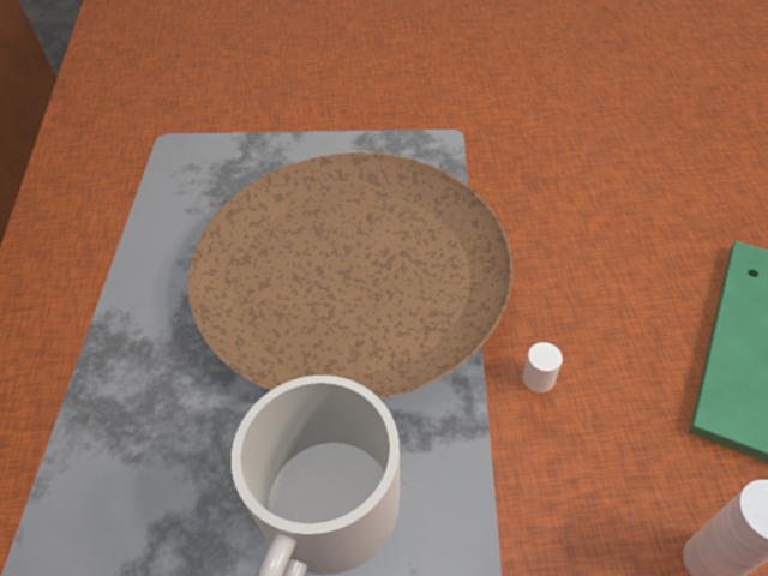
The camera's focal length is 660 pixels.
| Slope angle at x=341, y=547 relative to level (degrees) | 89 degrees |
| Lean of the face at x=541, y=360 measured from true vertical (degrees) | 90 degrees |
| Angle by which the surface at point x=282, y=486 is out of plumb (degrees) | 90 degrees |
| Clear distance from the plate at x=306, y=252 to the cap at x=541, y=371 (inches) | 1.0 inches |
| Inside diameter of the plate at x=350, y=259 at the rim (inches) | 8.4 inches |
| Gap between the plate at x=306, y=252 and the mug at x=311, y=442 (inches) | 0.4 inches |
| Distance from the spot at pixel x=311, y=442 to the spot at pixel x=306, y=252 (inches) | 5.8 inches |
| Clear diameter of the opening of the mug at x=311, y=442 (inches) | 2.7 inches |
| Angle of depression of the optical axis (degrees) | 52 degrees |
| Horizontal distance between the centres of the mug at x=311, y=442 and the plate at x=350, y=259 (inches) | 6.2 inches |
